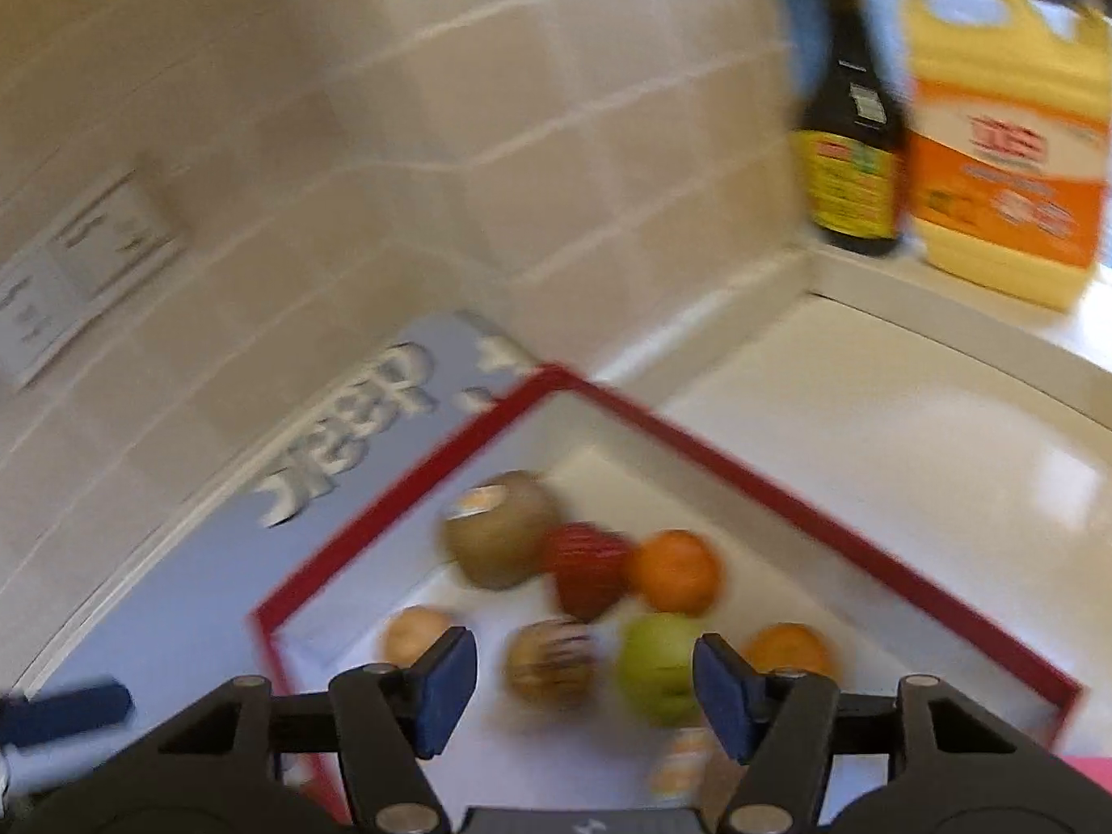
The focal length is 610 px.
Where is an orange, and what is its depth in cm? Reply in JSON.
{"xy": [676, 569], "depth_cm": 26.2}
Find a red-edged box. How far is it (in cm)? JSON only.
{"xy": [631, 474], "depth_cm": 34.8}
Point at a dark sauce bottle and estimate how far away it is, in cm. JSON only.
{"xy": [851, 132], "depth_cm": 32.9}
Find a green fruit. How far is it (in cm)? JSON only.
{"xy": [654, 664], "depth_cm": 22.8}
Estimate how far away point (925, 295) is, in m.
0.37
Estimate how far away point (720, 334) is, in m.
0.42
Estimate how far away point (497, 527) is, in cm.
29.3
